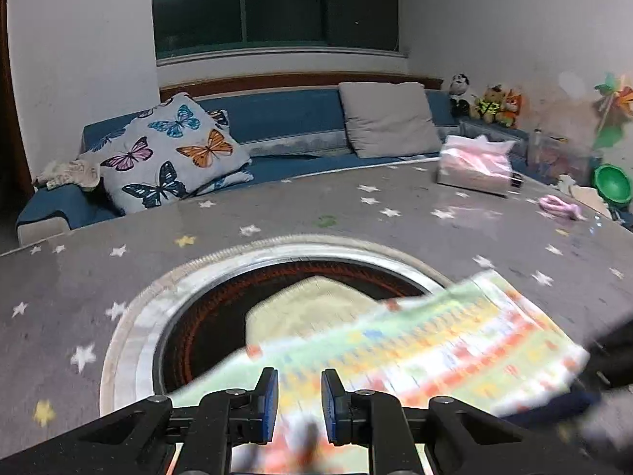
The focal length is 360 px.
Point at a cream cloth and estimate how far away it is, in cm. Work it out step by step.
Location: (310, 307)
Endpoints: (246, 326), (359, 291)
Size in the image = sqrt((359 - 246)^2 + (326 - 291)^2) = 118 px
Real size: about 10.2 cm
Depth = focal length * real size / size in the image = 360 * 10.2 / 118 = 31.1 cm
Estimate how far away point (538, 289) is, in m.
0.305
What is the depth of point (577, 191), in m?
1.291
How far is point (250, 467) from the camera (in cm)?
16.7
